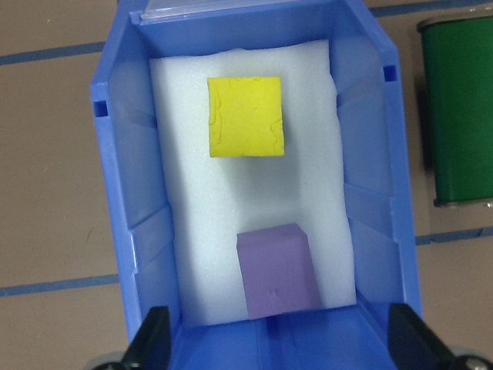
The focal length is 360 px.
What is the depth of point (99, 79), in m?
0.24
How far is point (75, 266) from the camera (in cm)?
37.9
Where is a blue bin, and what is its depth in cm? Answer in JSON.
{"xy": [341, 338], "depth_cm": 30.6}
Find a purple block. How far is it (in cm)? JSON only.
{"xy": [280, 283], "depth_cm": 28.7}
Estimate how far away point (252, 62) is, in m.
0.34
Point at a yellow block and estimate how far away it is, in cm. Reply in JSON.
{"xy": [245, 119], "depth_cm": 27.8}
